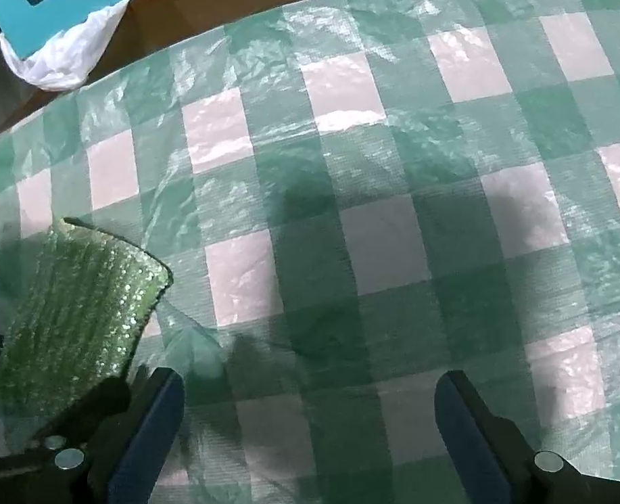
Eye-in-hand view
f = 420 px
How far is point column 355, row 3 from point column 301, row 113 in meters? Around 0.062m.
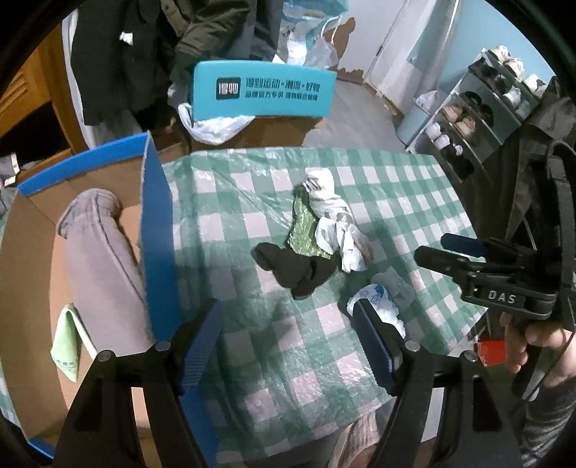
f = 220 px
How far is point column 221, row 363 from point column 105, row 239 in meters? Around 0.179m.
